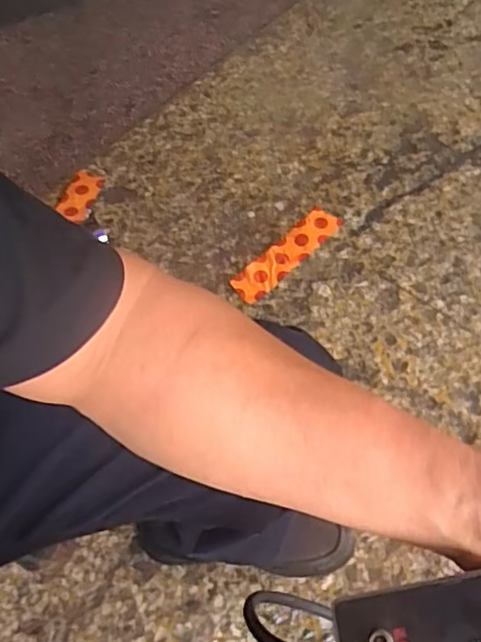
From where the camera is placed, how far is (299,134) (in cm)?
107.3

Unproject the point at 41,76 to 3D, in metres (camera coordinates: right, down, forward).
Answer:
(-0.431, -0.532, 1.223)

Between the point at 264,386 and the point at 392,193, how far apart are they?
77.8 centimetres

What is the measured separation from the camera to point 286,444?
28.5 centimetres

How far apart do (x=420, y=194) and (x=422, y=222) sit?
62mm

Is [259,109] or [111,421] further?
[259,109]

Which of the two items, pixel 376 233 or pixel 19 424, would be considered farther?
pixel 376 233

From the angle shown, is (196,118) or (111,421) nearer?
(111,421)

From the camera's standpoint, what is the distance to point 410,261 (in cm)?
91.1

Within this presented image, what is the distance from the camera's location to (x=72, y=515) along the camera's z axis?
40.6 cm

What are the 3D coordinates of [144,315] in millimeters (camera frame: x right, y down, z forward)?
(-50, -3, 306)

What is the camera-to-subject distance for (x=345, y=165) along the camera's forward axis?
102.0 cm

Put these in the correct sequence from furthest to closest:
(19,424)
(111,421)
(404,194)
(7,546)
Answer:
(404,194)
(7,546)
(19,424)
(111,421)

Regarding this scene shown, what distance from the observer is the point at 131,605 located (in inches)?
28.96

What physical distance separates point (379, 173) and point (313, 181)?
12.3cm

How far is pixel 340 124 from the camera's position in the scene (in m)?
1.072

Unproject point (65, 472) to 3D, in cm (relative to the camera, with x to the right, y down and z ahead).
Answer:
(-11.3, 9.7, 39.5)

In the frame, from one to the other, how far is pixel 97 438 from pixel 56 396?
0.067 meters

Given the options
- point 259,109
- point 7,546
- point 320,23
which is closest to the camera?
point 7,546

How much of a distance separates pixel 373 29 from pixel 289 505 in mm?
1206

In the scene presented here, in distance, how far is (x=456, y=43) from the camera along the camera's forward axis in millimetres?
1140

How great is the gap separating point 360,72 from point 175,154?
0.421 m

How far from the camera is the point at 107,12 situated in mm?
1314
